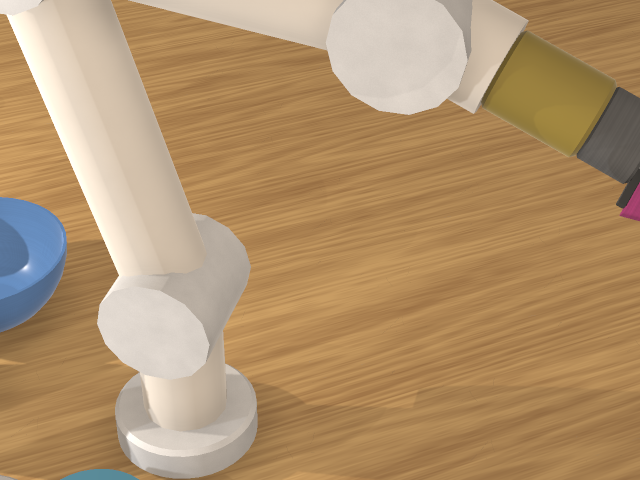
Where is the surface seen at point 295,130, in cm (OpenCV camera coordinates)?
(-3.0, -13.4, 152.4)

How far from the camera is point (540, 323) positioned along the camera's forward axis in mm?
1235

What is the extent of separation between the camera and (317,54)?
66.07 inches

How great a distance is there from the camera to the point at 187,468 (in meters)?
1.059

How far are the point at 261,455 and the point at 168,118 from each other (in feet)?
1.913

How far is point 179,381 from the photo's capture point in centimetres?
103.3

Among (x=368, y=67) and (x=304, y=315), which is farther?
(x=304, y=315)

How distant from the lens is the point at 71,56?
0.871 m

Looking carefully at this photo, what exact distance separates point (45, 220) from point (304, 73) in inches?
19.51

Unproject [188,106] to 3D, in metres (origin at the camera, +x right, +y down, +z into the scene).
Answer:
(-0.166, -0.168, 1.569)

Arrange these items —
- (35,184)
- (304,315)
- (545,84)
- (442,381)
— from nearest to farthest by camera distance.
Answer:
(545,84)
(442,381)
(304,315)
(35,184)

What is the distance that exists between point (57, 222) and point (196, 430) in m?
0.295

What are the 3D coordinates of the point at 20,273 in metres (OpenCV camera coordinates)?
(-0.309, 0.035, 1.282)

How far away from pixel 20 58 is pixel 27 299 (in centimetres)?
59.8

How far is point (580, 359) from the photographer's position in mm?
1193

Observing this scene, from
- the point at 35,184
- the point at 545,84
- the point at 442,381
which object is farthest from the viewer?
the point at 35,184

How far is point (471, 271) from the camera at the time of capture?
1301 millimetres

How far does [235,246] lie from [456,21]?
1.051 ft

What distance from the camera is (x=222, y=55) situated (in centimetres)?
167.6

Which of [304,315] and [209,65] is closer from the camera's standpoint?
[304,315]

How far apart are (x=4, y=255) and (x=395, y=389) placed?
0.436 meters

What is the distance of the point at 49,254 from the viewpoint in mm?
1266
